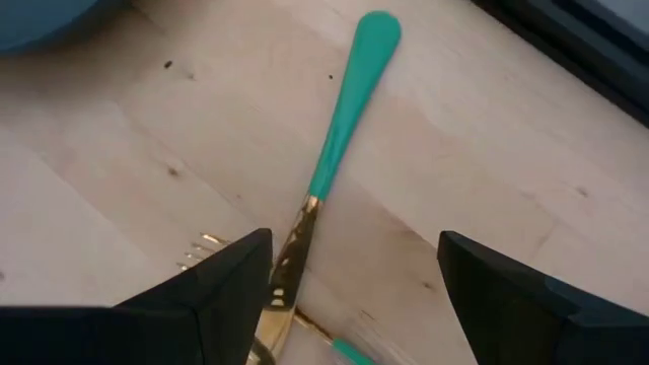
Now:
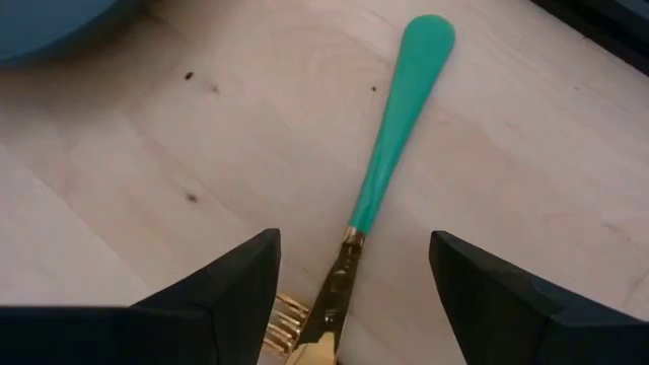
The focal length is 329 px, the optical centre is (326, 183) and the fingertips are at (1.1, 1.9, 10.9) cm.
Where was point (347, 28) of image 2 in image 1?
[308, 23]
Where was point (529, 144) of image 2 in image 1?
[461, 125]
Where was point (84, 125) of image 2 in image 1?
[76, 109]
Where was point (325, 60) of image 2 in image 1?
[288, 51]
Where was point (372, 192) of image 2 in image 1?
[329, 166]
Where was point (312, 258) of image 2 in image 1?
[276, 221]
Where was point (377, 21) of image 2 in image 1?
[334, 17]
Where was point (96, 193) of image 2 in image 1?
[89, 169]
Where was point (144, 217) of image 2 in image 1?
[132, 190]
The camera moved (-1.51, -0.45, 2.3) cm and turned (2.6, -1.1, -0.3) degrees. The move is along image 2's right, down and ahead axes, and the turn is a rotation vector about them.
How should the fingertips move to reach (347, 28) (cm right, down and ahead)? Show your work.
Same point in image 1: (308, 23)
Lens distortion: small
With the camera's turn undone = (308, 23) rotated by (-2.6, 1.1, 0.3) degrees = (315, 41)
Shift in x = 315 - 347 = -32 px
Pixels from centre = 315 - 326 = -11 px
Depth = (focal length · move right - pixels from centre · move ahead) / shift = (329 · (-1.51) - (-11) · 2.3) / (-32) = (-496.79 - (-25.3)) / (-32) = -471.49 / (-32) = 14.7 cm
Right of the camera = (x - centre x) · depth / focal length = (347 - 326) · 14.7 / 329 = 0.9 cm
Down from the camera = (y - centre y) · depth / focal length = (28 - 183) · 14.7 / 329 = -6.9 cm
Offset = (right, down, depth) - fingertips = (0.9, -6.9, 14.7) - (1.1, 1.9, 10.9) = (-0.2, -8.8, 3.8) cm
Between the fingers? no
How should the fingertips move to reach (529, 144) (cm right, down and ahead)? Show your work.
Same point in image 1: (461, 125)
Lens distortion: small
With the camera's turn undone = (461, 125) rotated by (-2.6, 1.1, 0.3) degrees = (468, 141)
Shift in x = 468 - 529 = -61 px
Pixels from centre = 468 - 326 = 142 px
Depth = (focal length · move right - pixels from centre · move ahead) / shift = (329 · (-1.51) - 142 · 2.3) / (-61) = (-496.79 - 326.6) / (-61) = -823.39 / (-61) = 13.5 cm
Right of the camera = (x - centre x) · depth / focal length = (529 - 326) · 13.5 / 329 = 8.3 cm
Down from the camera = (y - centre y) · depth / focal length = (144 - 183) · 13.5 / 329 = -1.6 cm
Offset = (right, down, depth) - fingertips = (8.3, -1.6, 13.5) - (1.1, 1.9, 10.9) = (7.2, -3.5, 2.6) cm
Between the fingers? no
